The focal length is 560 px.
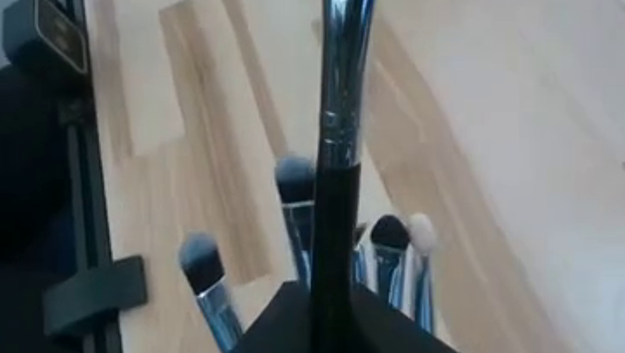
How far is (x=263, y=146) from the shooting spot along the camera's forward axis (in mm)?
296

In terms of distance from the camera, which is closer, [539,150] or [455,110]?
[539,150]

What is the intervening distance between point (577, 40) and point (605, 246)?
0.338 feet

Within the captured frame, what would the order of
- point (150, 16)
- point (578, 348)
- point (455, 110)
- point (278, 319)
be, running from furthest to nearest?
point (150, 16) > point (455, 110) > point (578, 348) > point (278, 319)

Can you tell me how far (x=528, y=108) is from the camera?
0.861 ft

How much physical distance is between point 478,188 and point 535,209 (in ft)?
0.080

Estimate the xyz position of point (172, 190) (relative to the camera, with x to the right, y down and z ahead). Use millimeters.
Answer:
(-75, 8, 298)

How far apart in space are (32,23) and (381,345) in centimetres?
31.9

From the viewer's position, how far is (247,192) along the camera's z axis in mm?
283

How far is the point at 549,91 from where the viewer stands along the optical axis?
26.4 centimetres

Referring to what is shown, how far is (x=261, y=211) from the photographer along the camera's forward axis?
275 millimetres

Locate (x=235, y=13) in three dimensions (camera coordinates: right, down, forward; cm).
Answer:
(-4.9, -10.1, 35.5)

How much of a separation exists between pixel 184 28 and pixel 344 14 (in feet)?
0.998

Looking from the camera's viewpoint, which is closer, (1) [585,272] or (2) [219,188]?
(1) [585,272]

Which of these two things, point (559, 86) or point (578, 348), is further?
point (559, 86)

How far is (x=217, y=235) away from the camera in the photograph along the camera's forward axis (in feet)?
0.903

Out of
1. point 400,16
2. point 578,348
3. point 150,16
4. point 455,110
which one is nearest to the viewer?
point 578,348

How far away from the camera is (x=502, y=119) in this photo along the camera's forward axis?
10.38 inches

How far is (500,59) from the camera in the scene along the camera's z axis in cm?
28.0

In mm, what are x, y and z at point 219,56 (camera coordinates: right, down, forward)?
(-56, -71, 340)

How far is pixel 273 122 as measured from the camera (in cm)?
30.2

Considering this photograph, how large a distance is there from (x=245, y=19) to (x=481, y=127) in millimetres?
163

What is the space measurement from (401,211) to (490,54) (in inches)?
3.62
